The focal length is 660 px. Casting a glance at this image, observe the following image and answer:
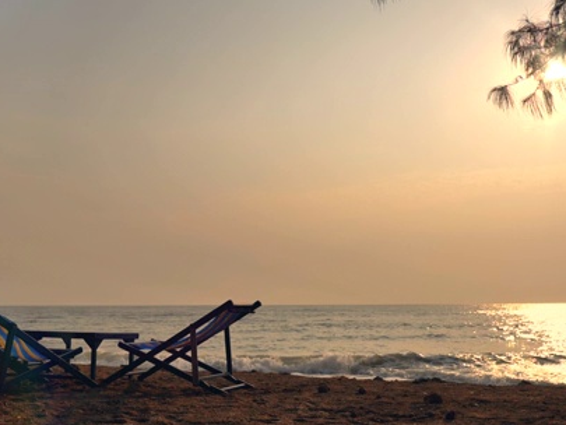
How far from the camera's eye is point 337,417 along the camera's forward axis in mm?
6519

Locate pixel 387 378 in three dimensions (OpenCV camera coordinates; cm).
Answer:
(204, 323, 1290)

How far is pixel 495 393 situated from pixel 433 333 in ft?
97.5

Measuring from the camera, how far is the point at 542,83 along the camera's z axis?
694 cm

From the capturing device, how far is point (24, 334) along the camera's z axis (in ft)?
22.0

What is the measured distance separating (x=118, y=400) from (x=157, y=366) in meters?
0.94

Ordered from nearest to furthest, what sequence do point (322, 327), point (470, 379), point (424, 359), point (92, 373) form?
point (92, 373), point (470, 379), point (424, 359), point (322, 327)

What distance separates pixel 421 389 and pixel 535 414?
7.07 feet

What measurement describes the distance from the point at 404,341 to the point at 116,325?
26992 mm

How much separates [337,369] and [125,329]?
3168cm

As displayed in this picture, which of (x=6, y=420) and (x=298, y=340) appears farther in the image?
(x=298, y=340)

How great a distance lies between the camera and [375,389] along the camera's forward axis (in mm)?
8599

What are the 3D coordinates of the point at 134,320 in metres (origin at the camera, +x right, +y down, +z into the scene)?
(-12.28, 8.97, 53.93)

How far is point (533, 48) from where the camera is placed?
6938 mm

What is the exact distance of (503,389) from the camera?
29.2 ft

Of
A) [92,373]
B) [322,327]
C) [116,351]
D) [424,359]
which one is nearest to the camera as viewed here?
[92,373]

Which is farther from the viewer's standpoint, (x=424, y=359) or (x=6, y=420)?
(x=424, y=359)

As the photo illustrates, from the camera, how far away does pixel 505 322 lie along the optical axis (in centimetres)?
5799

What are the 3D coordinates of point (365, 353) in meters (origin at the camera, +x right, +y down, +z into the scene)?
(2.90, 4.97, 23.35)

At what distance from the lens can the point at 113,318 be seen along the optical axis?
6144 cm

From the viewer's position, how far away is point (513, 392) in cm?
854

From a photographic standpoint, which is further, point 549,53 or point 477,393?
point 477,393

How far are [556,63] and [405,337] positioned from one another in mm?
27590
